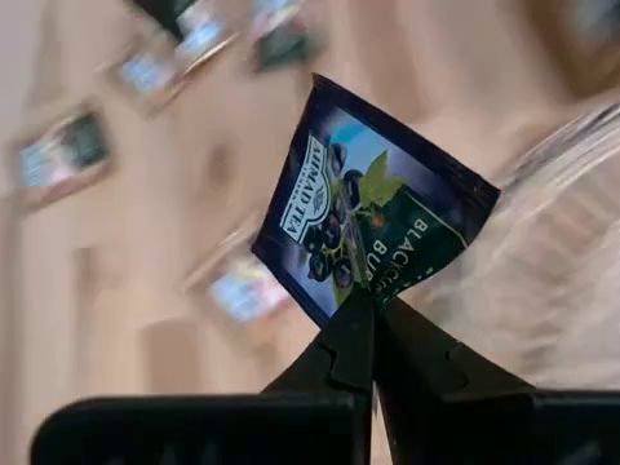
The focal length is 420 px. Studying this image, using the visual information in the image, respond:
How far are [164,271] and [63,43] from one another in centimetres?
21.8

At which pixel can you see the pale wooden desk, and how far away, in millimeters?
[175, 258], 285 millimeters

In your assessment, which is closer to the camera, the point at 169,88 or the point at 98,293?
the point at 98,293

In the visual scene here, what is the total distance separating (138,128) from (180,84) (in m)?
0.045

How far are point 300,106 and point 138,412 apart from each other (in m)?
0.280

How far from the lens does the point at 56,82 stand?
0.343m

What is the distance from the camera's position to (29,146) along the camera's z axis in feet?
1.076

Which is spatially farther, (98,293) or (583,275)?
(98,293)

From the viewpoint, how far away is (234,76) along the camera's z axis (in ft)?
1.024

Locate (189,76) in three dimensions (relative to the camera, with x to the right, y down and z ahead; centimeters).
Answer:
(-9.0, -11.7, 32.0)

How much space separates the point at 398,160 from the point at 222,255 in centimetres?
19.3

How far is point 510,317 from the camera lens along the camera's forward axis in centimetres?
23.1

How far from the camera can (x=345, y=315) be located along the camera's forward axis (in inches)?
3.41

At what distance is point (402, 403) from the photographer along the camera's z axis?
0.075m

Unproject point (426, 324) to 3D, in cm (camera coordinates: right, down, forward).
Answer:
(2.3, 1.8, 8.1)

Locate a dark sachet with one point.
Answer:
(376, 222)

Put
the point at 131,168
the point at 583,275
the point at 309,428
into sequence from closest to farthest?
the point at 309,428, the point at 583,275, the point at 131,168

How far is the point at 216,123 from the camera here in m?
0.305

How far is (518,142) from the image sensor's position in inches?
10.18
